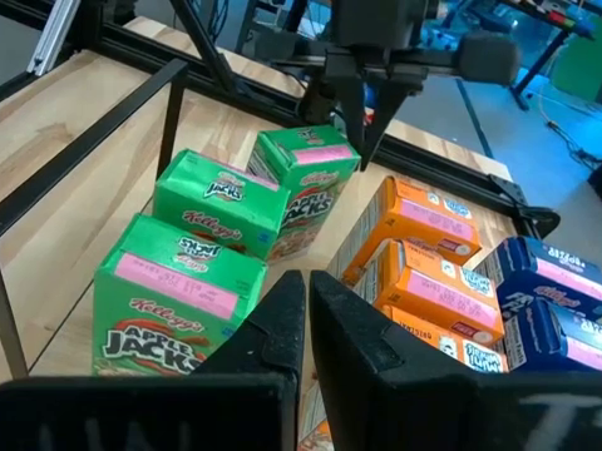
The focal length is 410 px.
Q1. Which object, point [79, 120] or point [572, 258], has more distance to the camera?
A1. Point [79, 120]

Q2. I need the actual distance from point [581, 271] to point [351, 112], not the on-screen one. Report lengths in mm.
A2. Approx. 203mm

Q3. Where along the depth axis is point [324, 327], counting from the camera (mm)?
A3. Approx. 85mm

